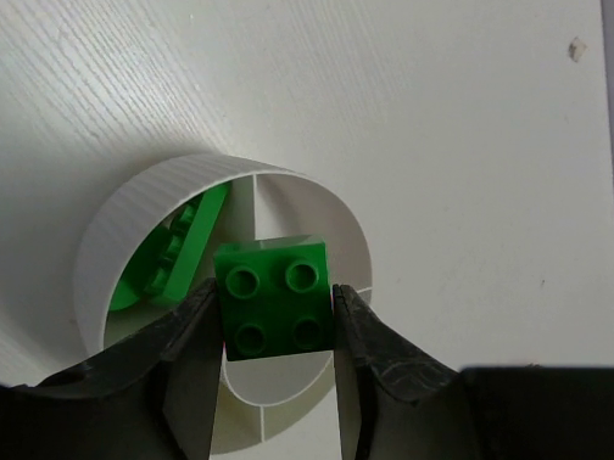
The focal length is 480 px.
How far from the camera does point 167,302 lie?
0.693 ft

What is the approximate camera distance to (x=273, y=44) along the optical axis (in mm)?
300

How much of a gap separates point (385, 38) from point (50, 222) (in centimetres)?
25.6

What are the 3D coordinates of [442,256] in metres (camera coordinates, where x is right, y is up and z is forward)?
(0.129, -0.025, 0.456)

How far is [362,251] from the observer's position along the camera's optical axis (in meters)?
0.262

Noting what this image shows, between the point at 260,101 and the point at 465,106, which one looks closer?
the point at 260,101

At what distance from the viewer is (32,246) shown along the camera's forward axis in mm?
249

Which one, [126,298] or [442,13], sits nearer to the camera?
[126,298]

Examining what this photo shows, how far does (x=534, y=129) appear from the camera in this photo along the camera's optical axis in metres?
0.490

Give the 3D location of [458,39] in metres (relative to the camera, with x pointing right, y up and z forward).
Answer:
(0.124, 0.155, 0.394)

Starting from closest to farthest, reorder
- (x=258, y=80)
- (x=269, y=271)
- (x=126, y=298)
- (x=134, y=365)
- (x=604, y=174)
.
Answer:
(x=134, y=365) < (x=269, y=271) < (x=126, y=298) < (x=258, y=80) < (x=604, y=174)

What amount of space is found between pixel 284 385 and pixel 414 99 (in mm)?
256

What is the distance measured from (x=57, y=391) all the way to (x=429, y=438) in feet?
0.160

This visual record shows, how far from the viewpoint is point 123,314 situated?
8.86 inches

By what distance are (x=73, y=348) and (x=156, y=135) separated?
0.134 m

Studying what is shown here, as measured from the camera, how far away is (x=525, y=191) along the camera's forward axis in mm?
509

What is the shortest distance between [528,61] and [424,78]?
14.1cm

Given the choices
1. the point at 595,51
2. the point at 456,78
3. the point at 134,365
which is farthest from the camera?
the point at 595,51

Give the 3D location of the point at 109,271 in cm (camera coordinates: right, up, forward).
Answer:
(-7.8, -1.7, 18.6)

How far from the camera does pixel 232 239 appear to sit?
0.748 ft

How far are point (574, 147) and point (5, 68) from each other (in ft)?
1.795

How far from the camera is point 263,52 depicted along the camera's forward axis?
0.978 feet

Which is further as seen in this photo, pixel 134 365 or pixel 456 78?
pixel 456 78
